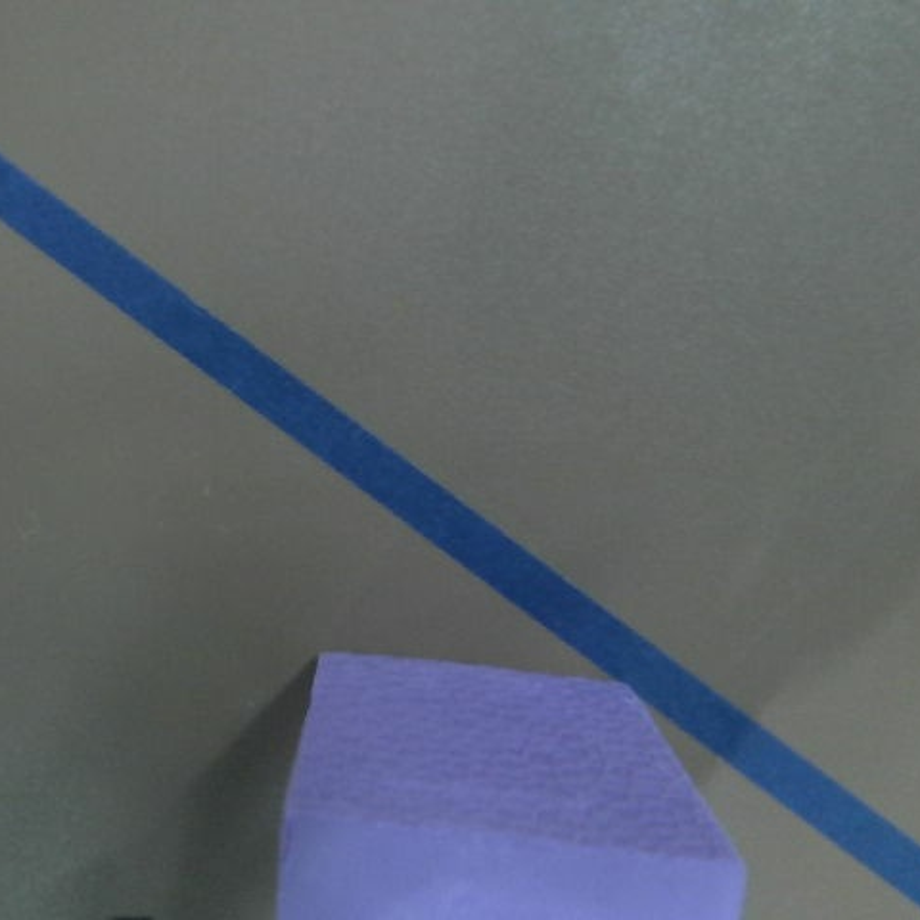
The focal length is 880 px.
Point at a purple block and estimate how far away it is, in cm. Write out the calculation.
Pixel: (460, 790)
Edges: (290, 786), (692, 786)
Span in the image = 692 - 290 = 402 px
Actual span ~ 5.7 cm
Distance = focal length * actual span / span in the image = 880 * 5.7 / 402 = 12.5 cm
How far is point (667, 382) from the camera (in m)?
0.163
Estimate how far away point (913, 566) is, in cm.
16.6
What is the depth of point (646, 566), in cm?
17.0
